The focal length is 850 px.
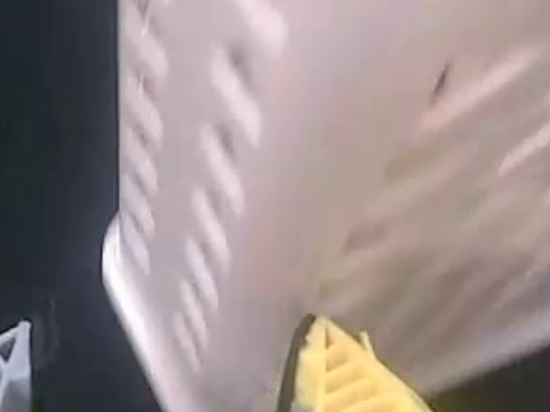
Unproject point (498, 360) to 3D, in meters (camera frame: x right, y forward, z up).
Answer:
(0.055, 0.223, -0.039)

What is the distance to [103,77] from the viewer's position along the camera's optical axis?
0.857 ft

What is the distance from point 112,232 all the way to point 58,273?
18 millimetres

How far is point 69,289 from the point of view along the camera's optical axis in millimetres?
214

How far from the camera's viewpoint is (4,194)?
22.8 centimetres

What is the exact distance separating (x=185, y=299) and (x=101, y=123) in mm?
93

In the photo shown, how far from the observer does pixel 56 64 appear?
261 millimetres

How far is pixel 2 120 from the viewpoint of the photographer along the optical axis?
0.24 m

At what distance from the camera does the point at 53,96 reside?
25.2 cm

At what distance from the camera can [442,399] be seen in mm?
214

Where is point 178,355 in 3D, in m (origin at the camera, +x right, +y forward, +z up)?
(-0.022, 0.193, -0.034)

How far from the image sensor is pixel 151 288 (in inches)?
7.73

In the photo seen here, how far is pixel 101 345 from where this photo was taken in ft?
0.68

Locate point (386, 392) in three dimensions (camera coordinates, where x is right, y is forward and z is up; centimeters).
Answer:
(1.4, 11.6, -2.5)

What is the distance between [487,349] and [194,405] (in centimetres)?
7.5
